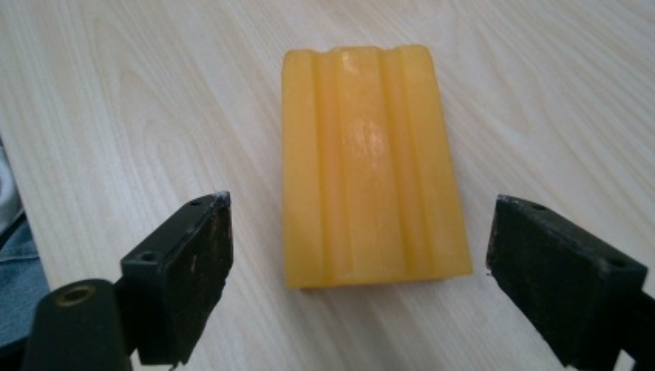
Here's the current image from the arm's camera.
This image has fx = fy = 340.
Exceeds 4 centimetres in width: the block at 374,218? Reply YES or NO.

YES

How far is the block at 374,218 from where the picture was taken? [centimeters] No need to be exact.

13 centimetres

